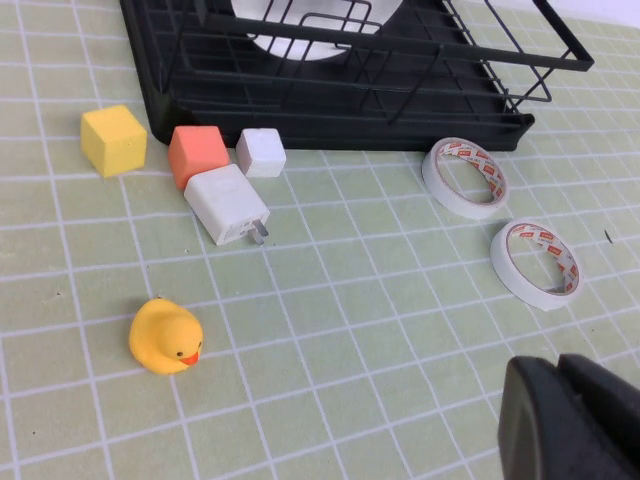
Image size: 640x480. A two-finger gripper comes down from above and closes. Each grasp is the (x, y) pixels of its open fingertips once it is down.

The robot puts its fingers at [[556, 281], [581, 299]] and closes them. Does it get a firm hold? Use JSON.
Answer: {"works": true}

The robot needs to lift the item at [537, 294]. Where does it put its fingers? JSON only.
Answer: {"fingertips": [[474, 252], [519, 254]]}

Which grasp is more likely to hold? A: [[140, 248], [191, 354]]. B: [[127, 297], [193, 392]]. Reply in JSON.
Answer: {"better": "B", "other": "finger_hits_object"}

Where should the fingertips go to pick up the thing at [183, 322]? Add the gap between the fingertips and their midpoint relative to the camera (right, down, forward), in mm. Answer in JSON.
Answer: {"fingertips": [[132, 299], [193, 387]], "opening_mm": 73, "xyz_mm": [-101, 62, 398]}

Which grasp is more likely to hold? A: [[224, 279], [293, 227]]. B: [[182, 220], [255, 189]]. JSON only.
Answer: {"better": "B", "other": "off_balance"}

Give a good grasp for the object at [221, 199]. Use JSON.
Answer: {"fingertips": [[172, 213], [258, 187]]}

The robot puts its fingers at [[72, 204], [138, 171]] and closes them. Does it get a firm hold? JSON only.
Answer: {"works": false, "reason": "slips"}

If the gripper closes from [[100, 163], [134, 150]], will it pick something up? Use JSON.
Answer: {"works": false, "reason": "too_narrow"}

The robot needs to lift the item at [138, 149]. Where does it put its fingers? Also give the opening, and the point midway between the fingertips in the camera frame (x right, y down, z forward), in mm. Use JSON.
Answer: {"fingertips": [[70, 163], [148, 136]], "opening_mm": 69, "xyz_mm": [-159, -77, 472]}

